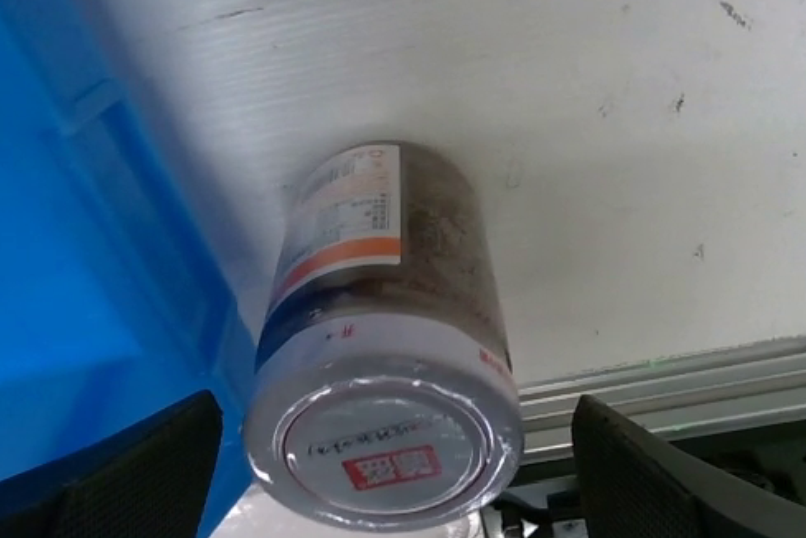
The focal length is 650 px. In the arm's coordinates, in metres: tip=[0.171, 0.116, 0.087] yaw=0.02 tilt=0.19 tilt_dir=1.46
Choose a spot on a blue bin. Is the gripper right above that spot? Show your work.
Blue bin: pixel (65, 307)
Where the gripper would land: (395, 410)
Offset right in the picture ≈ -0.119 m
Offset up in the picture ≈ -0.029 m (measured in the arm's xy plane; from this camera angle, the point appears above the landing spot)
Picture right, in the arm's axes = (cos(yaw), sin(yaw)) = (cos(0.02), sin(0.02)) = (1.000, 0.020)
Picture up, in the arm's axes = (-sin(yaw), cos(yaw)) = (-0.020, 1.000)
Move = offset right * picture right + offset up * picture up = -0.119 * (1.000, 0.020) + (-0.029) * (-0.020, 1.000) = (-0.118, -0.031) m
Goal = tip + move = (0.171, 0.116) + (-0.118, -0.031) = (0.053, 0.085) m
Distance to move = sqrt((-0.118)^2 + (-0.031)^2) = 0.122 m
Lined up (within 0.02 m)? 0.122 >= 0.02, so no
